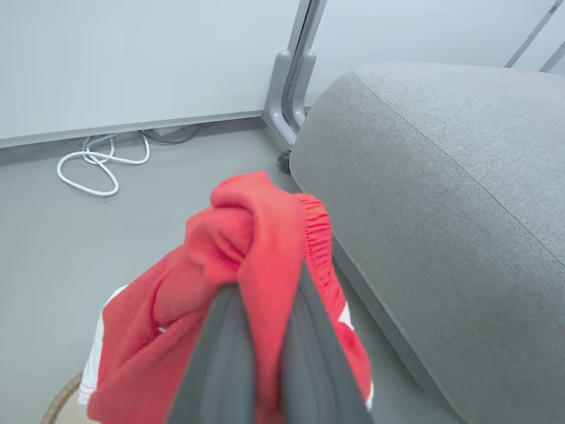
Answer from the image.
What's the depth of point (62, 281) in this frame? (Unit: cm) around 46.6 cm
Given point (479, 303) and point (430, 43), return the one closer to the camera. point (479, 303)
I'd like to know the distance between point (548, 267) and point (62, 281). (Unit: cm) around 65.8 cm
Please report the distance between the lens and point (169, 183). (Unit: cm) around 65.3 cm
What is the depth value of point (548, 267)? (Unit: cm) around 27.7 cm
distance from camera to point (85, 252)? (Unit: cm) around 50.7 cm
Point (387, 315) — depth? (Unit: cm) around 45.0 cm
